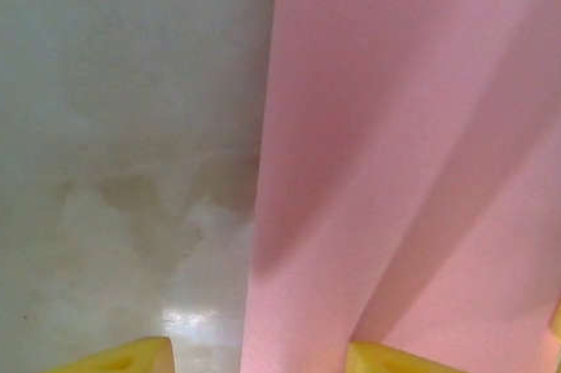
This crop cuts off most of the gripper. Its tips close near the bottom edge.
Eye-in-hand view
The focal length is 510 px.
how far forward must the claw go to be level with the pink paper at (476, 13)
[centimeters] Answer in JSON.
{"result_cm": 3.7}
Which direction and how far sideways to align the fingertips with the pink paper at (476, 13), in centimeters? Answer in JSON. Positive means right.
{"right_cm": 4.3}
